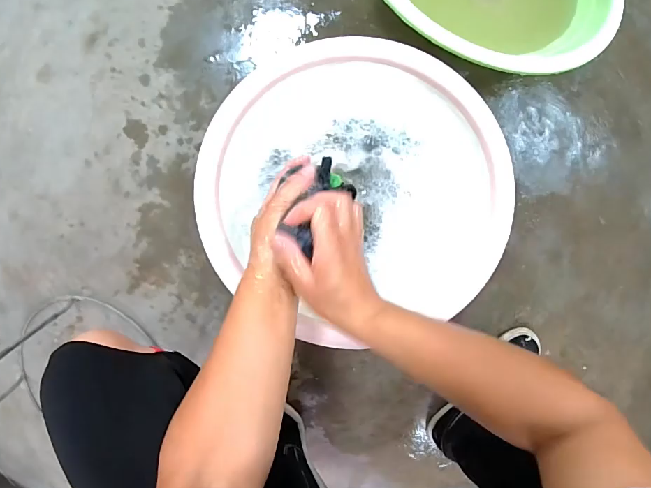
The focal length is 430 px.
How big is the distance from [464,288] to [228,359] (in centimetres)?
28.1

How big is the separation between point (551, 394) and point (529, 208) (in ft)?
1.164

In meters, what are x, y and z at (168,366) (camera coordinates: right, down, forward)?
(-0.150, 0.112, 0.378)

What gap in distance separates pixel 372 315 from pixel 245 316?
0.114 m

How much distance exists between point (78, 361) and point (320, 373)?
0.394 m

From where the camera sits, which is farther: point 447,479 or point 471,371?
point 447,479

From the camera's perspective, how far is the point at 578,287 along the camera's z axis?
0.593 metres

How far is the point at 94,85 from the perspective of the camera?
22.60 inches

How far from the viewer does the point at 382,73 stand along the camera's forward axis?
17.56 inches

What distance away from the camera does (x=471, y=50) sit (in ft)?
1.408

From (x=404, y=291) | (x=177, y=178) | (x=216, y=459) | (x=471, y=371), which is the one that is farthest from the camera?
(x=177, y=178)

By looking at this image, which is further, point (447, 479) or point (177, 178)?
point (447, 479)

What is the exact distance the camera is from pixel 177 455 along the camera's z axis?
30.1 centimetres

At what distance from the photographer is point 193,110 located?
0.574m

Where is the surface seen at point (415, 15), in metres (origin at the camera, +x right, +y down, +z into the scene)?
(0.096, -0.257, 0.420)

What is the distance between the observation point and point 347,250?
14.74 inches

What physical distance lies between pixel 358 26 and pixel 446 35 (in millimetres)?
144

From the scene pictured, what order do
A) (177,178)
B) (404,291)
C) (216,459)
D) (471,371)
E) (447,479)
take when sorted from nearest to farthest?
(216,459) → (471,371) → (404,291) → (177,178) → (447,479)

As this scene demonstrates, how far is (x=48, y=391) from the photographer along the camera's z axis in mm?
332

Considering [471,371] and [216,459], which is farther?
[471,371]

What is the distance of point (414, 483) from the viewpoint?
69.6 centimetres

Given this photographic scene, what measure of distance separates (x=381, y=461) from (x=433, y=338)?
1.483ft

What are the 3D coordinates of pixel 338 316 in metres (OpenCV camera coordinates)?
(0.011, 0.063, 0.370)
